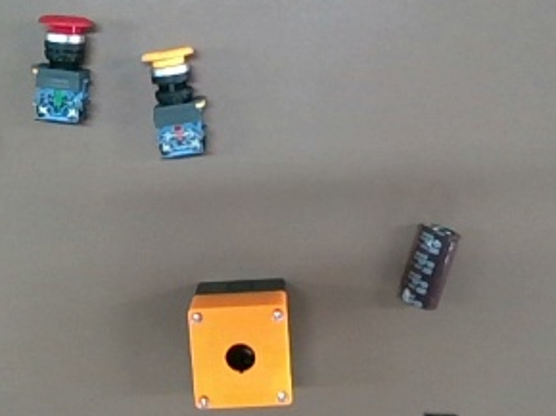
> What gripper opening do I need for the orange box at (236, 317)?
About 0.071 meters.
